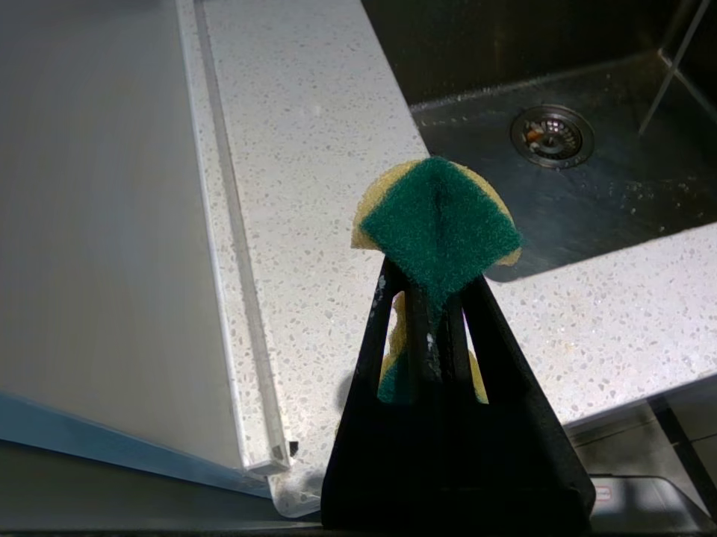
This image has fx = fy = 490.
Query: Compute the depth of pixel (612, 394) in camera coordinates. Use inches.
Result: 11.5 inches
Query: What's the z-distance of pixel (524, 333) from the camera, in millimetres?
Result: 311 millimetres
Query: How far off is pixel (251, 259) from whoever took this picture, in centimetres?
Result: 35.1 centimetres
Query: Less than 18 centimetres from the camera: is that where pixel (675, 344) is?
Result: No
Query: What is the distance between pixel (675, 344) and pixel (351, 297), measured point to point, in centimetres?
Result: 21.5 centimetres
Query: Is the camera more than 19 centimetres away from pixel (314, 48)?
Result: Yes
